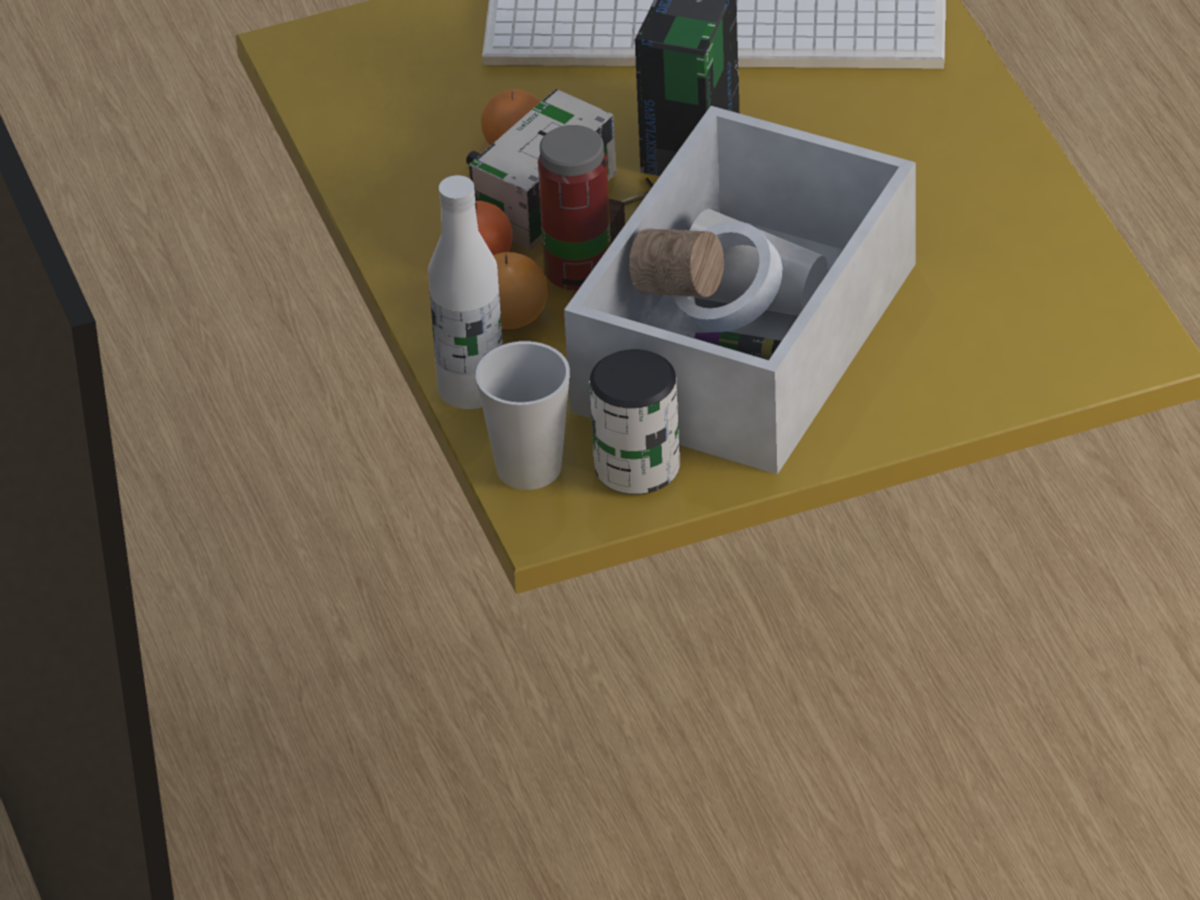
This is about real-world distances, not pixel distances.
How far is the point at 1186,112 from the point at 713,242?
1.728 meters

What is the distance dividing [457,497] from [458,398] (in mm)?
1157

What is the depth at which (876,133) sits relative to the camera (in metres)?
5.115

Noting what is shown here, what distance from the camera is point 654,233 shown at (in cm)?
482.8

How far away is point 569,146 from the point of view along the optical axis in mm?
4883

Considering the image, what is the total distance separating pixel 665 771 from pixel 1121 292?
0.977m

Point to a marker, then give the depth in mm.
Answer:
(740, 342), 4886 mm

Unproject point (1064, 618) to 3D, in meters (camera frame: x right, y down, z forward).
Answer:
(0.491, 0.178, 5.837)

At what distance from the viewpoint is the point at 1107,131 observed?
6416mm

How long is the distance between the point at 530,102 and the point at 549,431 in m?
0.461

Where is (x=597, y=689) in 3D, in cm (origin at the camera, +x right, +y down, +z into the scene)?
(-0.3, 25.1, 578.7)

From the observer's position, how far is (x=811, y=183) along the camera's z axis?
495.6 centimetres

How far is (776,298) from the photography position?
16.023 ft

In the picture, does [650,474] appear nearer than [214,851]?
Yes

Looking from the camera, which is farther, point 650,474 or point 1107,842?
point 1107,842

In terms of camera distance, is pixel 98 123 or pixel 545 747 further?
pixel 98 123

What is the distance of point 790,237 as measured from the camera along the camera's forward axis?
5.008 metres

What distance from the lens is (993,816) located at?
221.77 inches
